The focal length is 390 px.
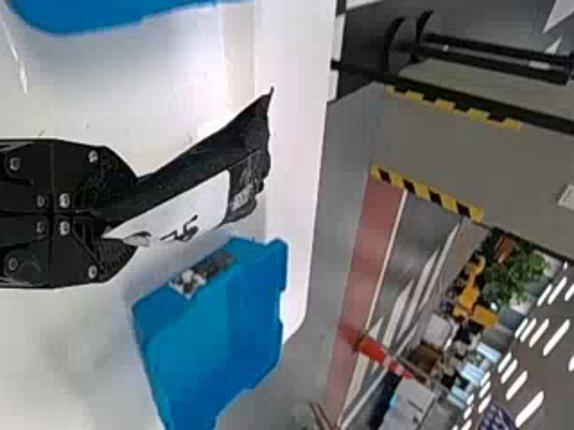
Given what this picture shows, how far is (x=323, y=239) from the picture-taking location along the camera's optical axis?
280.8 centimetres

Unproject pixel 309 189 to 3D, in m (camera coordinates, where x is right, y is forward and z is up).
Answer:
(0.038, 0.685, 0.046)

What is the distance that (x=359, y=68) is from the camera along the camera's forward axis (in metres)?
1.698

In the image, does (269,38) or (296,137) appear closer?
(269,38)

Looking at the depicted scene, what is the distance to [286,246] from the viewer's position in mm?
547

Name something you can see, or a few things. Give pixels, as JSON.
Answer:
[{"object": "packet", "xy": [191, 192]}]

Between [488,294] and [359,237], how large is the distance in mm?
7953

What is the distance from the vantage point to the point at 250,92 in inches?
18.33

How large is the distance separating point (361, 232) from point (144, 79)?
122.03 inches

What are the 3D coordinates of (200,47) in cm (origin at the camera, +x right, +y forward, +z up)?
(-8.7, 38.1, 16.8)

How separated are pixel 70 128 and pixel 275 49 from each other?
258 millimetres

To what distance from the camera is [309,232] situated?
757 mm

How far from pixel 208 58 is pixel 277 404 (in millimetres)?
3773

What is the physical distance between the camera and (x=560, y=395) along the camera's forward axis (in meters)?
5.718

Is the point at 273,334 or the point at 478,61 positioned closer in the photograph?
the point at 273,334

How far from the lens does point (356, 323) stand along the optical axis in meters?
4.473

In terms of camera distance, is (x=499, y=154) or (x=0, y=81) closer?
(x=0, y=81)

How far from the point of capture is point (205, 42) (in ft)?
1.256
